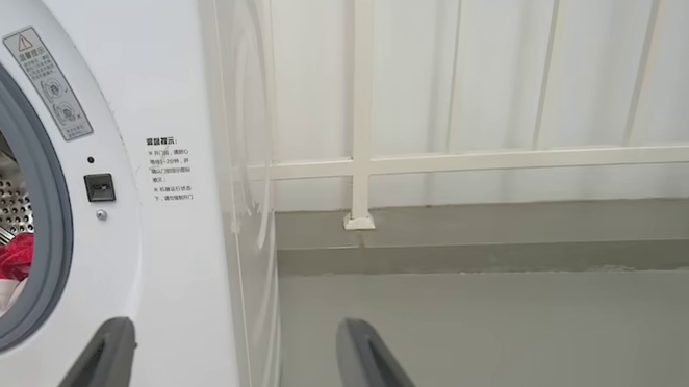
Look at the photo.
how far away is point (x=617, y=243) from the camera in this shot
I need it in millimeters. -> 1278 millimeters
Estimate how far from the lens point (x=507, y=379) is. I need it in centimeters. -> 90.8 centimeters
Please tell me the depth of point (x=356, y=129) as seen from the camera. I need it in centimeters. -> 132.4 centimeters
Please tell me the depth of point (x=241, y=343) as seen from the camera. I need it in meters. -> 0.434 meters
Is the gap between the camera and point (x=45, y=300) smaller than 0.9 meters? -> Yes
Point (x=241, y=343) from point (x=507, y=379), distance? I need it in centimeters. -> 62.3 centimeters
